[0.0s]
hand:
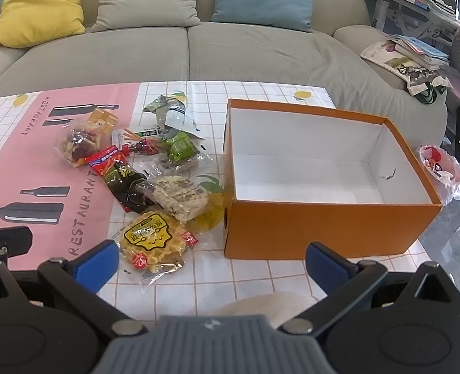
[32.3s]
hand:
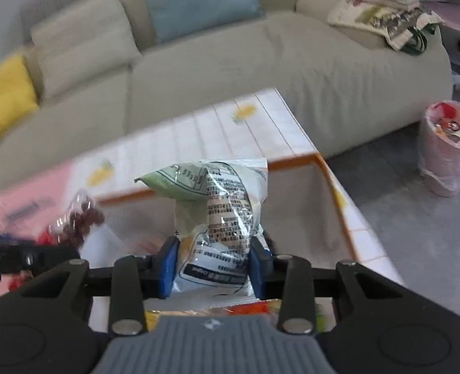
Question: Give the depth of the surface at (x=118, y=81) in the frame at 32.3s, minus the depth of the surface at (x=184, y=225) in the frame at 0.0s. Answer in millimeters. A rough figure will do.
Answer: 530 mm

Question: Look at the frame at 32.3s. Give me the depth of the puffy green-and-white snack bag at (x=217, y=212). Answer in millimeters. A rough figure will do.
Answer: 128 mm

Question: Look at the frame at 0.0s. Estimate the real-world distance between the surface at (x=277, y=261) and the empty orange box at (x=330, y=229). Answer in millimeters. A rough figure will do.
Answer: 88 mm

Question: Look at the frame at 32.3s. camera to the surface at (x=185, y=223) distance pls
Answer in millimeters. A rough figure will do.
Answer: 137 mm

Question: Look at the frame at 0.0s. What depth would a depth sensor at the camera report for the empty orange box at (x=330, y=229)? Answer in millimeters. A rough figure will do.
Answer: 338 mm

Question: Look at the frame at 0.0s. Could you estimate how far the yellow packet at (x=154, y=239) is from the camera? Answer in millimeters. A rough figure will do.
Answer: 354 mm

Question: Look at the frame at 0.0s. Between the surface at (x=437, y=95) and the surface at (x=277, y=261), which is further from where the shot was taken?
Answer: the surface at (x=437, y=95)

